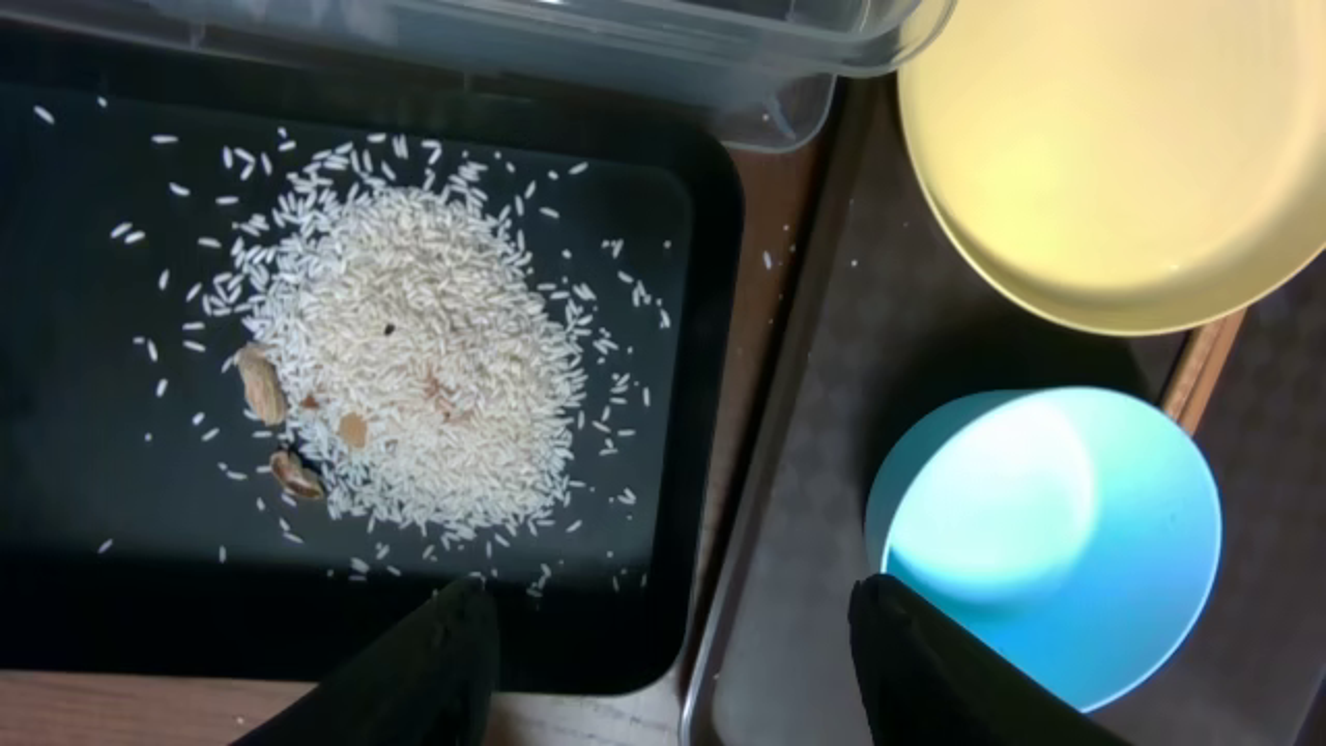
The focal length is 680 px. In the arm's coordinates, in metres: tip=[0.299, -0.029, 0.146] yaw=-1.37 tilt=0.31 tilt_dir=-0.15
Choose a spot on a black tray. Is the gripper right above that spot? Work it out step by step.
Black tray: pixel (139, 610)
Going straight down, the gripper lands at: (619, 397)
Offset right in the picture ≈ -0.172 m
Offset up in the picture ≈ -0.076 m
Picture right, in the arm's axes = (cos(yaw), sin(yaw)) = (cos(-1.37), sin(-1.37)) = (0.199, -0.980)
Picture up, in the arm's axes = (-sin(yaw), cos(yaw)) = (0.980, 0.199)
Move = offset right × picture right + offset up × picture up = -0.172 × (0.199, -0.980) + (-0.076) × (0.980, 0.199) = (-0.109, 0.153) m
Goal = tip + move = (0.299, -0.029) + (-0.109, 0.153) = (0.190, 0.124) m
Length of the move = √((-0.109)² + 0.153²) = 0.188 m
Lined up (within 0.02 m)? 0.188 ≥ 0.02, so no
